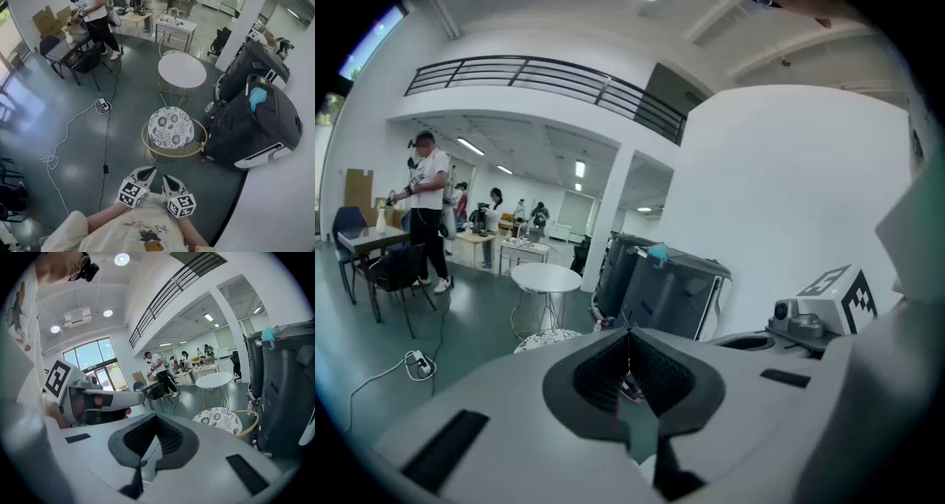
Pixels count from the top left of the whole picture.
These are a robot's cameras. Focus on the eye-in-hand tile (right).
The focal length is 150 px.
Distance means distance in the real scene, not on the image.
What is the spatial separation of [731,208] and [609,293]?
5.052ft

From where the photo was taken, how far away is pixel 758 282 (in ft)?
2.927

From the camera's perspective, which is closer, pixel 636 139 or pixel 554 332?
pixel 554 332

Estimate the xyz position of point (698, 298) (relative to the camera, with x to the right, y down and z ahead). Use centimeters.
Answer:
(42.6, 29.1, 85.1)

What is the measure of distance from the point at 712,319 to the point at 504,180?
7.674 meters

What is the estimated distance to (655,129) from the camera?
2.309 metres

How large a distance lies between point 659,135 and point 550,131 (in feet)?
6.932

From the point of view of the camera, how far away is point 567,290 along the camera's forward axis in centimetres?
87.9

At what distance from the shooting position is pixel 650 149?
7.002 feet

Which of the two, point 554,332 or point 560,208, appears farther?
point 560,208

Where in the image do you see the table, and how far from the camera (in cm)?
(546,279), 93.5 cm

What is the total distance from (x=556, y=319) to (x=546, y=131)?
3334 mm

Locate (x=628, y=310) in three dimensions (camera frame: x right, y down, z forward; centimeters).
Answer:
(-0.8, 44.0, 106.8)

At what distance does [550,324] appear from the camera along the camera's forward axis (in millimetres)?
1374

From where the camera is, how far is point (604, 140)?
2022 millimetres

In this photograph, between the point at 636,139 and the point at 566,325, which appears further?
the point at 636,139

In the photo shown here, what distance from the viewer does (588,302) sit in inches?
81.58

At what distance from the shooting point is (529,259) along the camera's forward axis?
1998mm
